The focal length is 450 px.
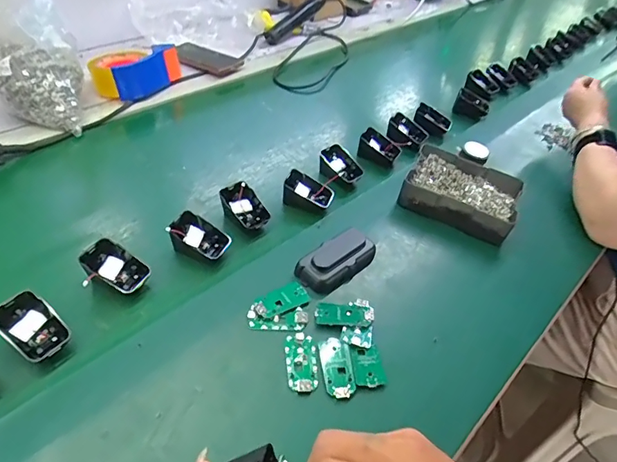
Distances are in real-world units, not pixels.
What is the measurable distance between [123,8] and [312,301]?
2.774 feet

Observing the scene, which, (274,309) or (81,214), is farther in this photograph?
(81,214)

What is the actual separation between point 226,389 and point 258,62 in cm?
76.0

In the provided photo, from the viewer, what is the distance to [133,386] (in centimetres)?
42.0

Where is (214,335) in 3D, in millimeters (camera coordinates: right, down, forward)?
(-99, 110, 474)

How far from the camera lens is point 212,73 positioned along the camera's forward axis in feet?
2.974

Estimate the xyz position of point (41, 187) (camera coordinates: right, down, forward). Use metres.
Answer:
(-0.437, -0.071, 0.736)

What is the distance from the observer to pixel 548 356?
79.8cm

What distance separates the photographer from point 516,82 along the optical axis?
103.6cm

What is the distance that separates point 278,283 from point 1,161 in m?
0.453

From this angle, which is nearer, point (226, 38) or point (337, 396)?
point (337, 396)

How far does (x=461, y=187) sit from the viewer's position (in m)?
0.681

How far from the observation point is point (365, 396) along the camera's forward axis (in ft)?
1.468

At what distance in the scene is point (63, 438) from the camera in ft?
1.255

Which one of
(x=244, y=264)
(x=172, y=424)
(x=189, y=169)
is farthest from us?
(x=189, y=169)

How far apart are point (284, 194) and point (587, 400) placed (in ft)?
2.118

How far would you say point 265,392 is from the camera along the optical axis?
437 millimetres

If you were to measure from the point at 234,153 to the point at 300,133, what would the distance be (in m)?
0.128

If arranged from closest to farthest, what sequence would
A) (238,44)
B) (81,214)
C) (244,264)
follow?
(244,264) → (81,214) → (238,44)

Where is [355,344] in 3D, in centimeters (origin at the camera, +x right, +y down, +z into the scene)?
(5.0, 12.1, 47.8)

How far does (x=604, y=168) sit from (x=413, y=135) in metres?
0.293

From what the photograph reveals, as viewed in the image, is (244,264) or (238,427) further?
(244,264)

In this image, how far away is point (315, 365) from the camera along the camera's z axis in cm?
46.0
